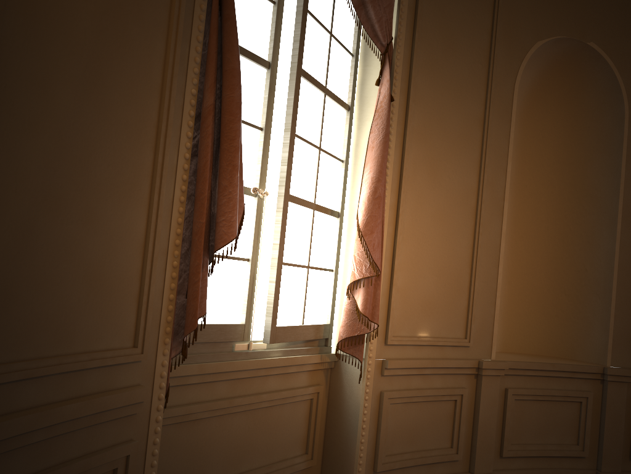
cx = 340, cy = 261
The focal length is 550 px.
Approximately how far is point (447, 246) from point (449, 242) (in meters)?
0.03

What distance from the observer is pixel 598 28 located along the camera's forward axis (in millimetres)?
3869

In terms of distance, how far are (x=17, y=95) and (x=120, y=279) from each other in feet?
2.01

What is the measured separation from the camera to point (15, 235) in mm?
1339

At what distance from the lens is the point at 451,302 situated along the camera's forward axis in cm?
340

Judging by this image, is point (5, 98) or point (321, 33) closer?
point (5, 98)

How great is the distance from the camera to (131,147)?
67.5 inches

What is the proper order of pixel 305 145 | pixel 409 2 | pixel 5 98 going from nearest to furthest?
pixel 5 98
pixel 305 145
pixel 409 2

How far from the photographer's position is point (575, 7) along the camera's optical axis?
3.82m

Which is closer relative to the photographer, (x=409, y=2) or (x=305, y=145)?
(x=305, y=145)

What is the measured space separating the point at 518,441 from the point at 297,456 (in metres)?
1.58

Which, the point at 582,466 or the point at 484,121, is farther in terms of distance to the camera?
the point at 582,466

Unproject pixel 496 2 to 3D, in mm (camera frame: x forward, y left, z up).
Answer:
(3534, -1010, 1675)

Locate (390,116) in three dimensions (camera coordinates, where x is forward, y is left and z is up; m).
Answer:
(3.05, -0.28, 0.81)

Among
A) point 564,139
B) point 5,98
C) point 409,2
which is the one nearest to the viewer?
point 5,98

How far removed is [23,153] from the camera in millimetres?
1339

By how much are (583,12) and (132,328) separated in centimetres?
371

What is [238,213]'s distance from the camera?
201 centimetres

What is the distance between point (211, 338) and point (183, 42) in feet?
3.99

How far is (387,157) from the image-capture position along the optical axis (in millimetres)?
3045

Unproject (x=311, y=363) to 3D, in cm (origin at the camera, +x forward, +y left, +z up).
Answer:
(296, 16, -55)

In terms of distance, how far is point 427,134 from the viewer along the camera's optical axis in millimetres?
3257

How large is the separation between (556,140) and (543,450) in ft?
7.53
